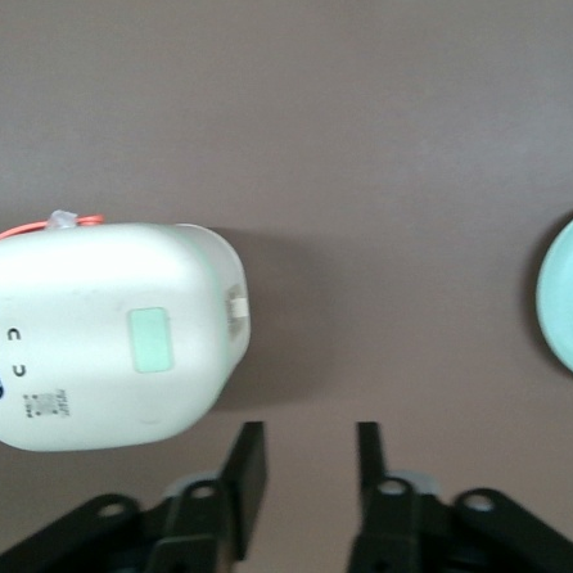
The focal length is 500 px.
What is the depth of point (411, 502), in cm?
10.2
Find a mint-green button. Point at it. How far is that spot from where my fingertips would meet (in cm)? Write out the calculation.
Where the fingertips would meet: at (315, 435), depth: about 15.5 cm
Mint-green button: at (148, 323), depth: about 33.6 cm
Forward = object depth - fingertip depth = 33.6 - 15.5 = 18.1 cm
Right of the fingertips: about -12.5 cm
Down from the fingertips: about -1.4 cm
Total distance = sqrt(forward^2 + right^2 + down^2) = sqrt(18.1^2 + (-12.5)^2 + (-1.4)^2) = 22.0 cm
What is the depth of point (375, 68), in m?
0.49
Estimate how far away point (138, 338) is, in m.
0.34
